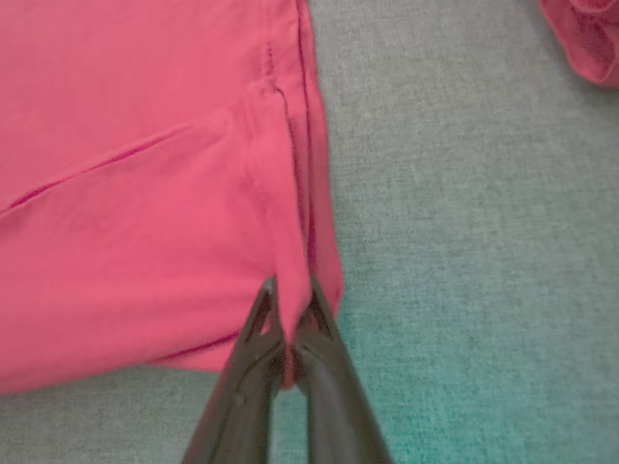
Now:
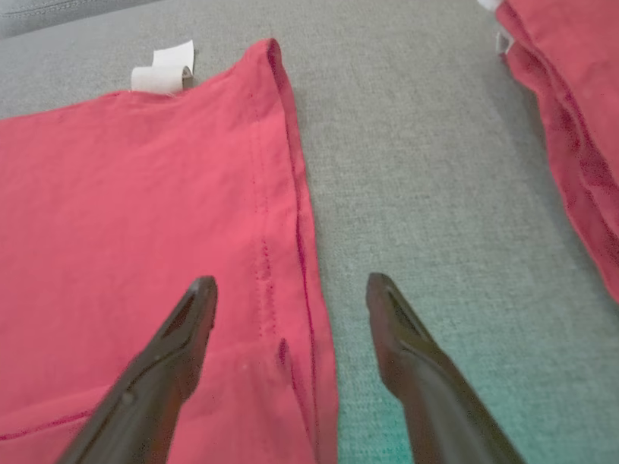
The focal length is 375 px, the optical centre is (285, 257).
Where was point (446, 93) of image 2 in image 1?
out of view
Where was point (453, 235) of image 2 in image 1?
[438, 38]
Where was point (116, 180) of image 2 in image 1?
[138, 17]
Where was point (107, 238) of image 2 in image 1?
[132, 60]
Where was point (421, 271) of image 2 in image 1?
[406, 66]
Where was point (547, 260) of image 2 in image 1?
[522, 53]
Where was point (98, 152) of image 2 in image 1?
out of view
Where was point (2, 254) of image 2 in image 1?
[44, 80]
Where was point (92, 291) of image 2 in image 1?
[121, 100]
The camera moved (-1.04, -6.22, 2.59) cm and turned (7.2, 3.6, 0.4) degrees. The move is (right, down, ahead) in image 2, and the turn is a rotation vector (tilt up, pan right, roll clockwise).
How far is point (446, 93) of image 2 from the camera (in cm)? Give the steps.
Same point in image 1: out of view, so can't triangulate
Depth ≈ 17.7 cm
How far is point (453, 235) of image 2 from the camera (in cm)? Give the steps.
Same point in image 1: (438, 38)
Lens distortion: small
With the camera's turn undone = (438, 38) rotated by (-7.2, -3.6, -0.4) degrees = (402, 100)
Shift in y = 100 − 235 = -135 px
Pixels from centre = 100 − 257 = -157 px
Depth = (focal length × move down − pixels from centre × move ahead) ÷ shift = (375 × (-6.22) − (-157) × 2.59) ÷ (-135) = (-2332.5 − (-406.63)) ÷ (-135) = -1925.87 ÷ (-135) = 14.3 cm
